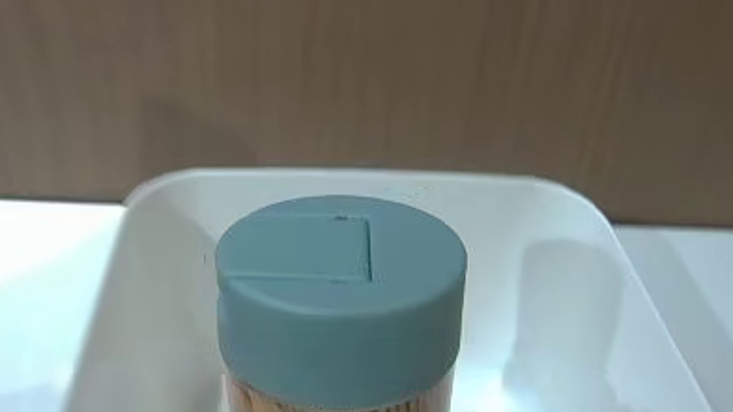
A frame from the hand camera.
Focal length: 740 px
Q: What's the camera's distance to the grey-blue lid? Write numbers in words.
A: Twelve centimetres
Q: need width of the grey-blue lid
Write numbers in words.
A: Four centimetres
